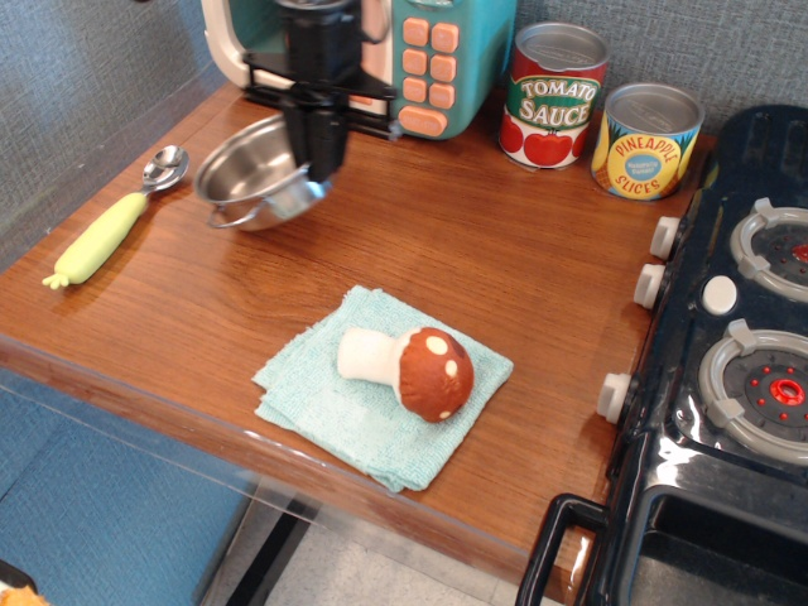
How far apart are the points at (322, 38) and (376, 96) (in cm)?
4.2
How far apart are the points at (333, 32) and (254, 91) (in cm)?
7.5
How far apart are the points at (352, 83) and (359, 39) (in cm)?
3.0
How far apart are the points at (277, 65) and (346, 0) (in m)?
0.064
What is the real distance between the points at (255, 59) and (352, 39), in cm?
6.2
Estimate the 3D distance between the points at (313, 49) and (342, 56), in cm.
1.9
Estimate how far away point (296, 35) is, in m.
0.426
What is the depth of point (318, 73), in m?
0.433
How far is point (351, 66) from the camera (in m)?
0.450
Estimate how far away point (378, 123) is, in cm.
44.2
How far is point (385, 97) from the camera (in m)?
0.428
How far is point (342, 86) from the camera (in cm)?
43.5
